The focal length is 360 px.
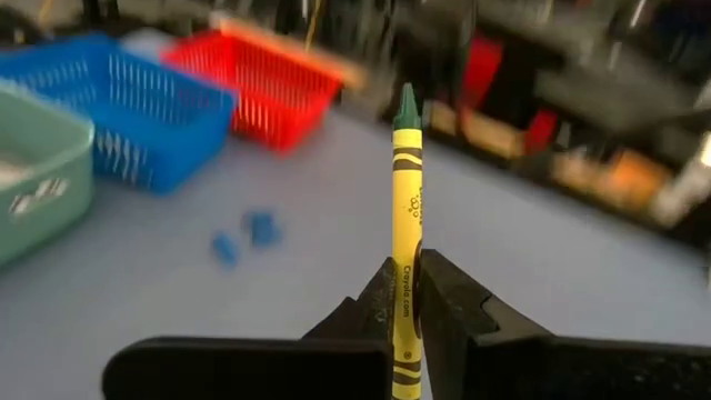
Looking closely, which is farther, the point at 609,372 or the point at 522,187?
the point at 522,187

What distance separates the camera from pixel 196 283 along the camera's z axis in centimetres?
23.0

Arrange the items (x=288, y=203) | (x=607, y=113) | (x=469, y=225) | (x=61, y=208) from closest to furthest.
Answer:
(x=61, y=208)
(x=288, y=203)
(x=469, y=225)
(x=607, y=113)

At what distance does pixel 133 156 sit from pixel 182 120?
0.330ft

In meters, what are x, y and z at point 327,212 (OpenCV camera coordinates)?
(-0.027, 0.008, 0.314)

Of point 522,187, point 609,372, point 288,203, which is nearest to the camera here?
point 609,372

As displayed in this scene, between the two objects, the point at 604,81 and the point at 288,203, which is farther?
the point at 604,81

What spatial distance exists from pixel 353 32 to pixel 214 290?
3.277 m

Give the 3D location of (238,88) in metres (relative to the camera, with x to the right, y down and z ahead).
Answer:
(-0.145, -0.139, 0.431)

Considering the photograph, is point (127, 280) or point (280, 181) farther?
point (280, 181)

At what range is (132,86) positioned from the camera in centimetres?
33.9

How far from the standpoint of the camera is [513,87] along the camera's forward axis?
0.713m

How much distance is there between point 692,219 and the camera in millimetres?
402

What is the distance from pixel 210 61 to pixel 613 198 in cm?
51.0

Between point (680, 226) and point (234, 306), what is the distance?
1.603 feet

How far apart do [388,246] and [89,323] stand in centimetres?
20.5

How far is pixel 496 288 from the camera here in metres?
0.297

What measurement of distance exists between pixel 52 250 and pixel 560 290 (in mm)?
383

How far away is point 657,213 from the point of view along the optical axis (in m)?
0.436

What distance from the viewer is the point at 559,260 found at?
346 millimetres

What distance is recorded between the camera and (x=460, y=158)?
44.9 cm

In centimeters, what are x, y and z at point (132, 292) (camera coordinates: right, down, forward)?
(-13.6, 5.3, 21.4)

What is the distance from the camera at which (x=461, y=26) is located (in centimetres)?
37.9
